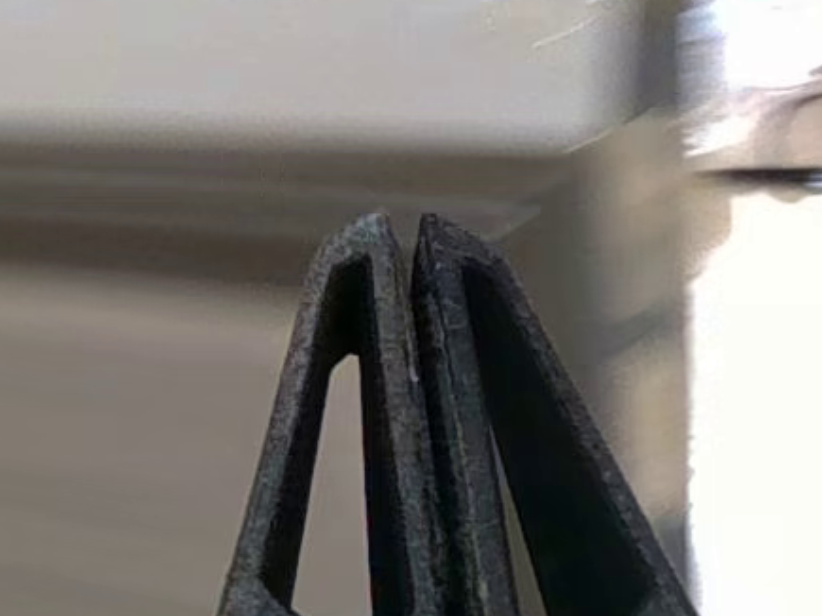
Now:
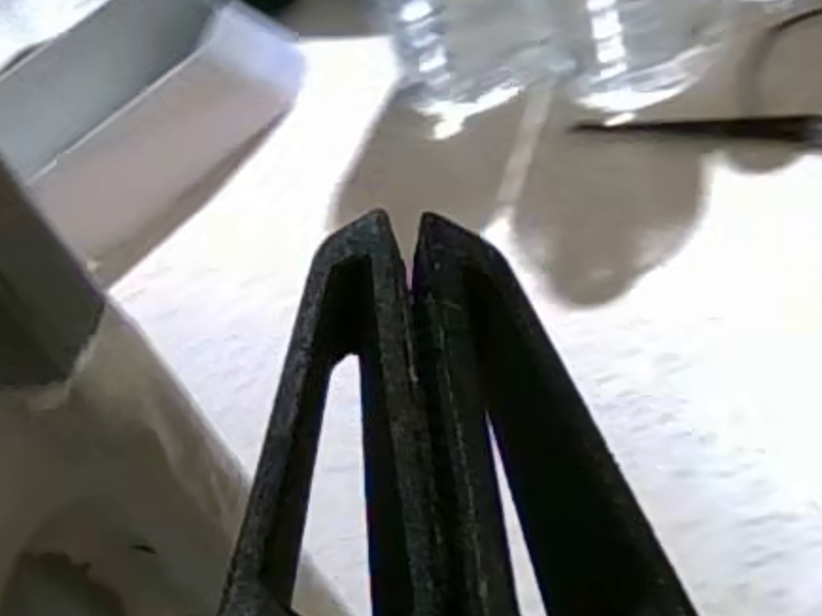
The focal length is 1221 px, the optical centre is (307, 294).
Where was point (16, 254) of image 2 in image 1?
moved
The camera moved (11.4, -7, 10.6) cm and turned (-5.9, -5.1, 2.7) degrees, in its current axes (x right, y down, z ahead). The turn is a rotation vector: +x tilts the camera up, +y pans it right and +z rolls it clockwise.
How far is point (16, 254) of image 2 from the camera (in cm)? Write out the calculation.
In image 1: it moved, so can't triangulate
Estimated depth ≈ 10.3 cm
